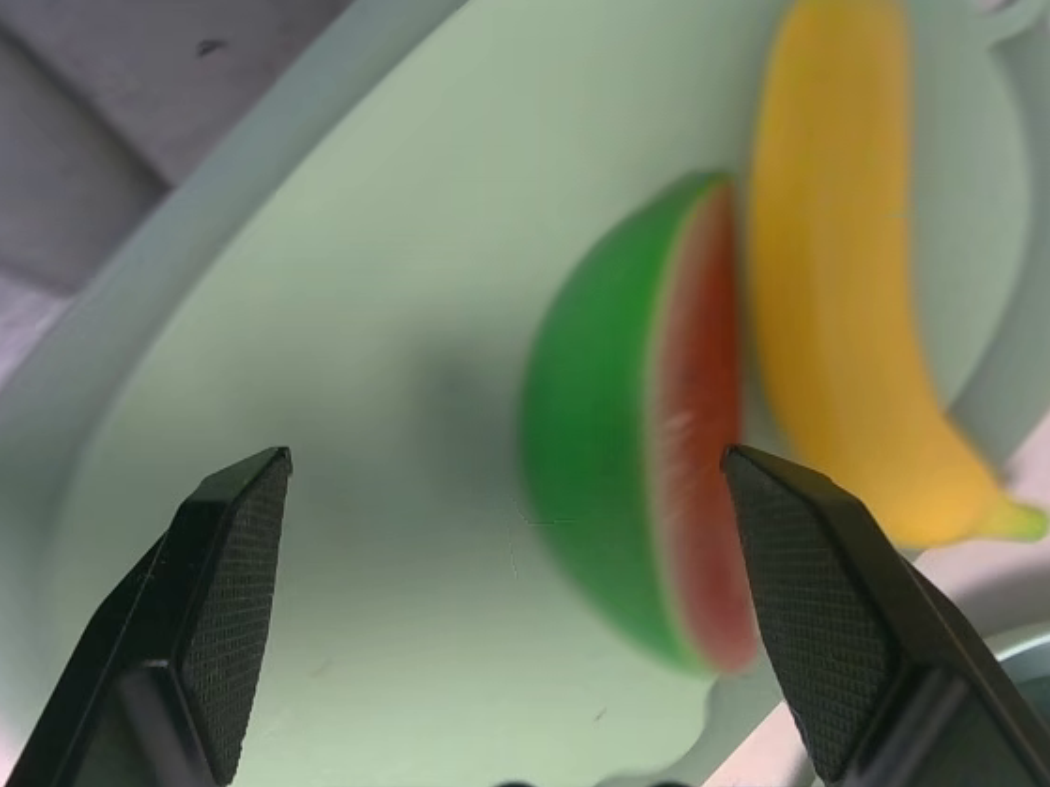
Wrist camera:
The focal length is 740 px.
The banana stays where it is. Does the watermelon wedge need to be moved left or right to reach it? right
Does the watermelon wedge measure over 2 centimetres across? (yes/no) yes
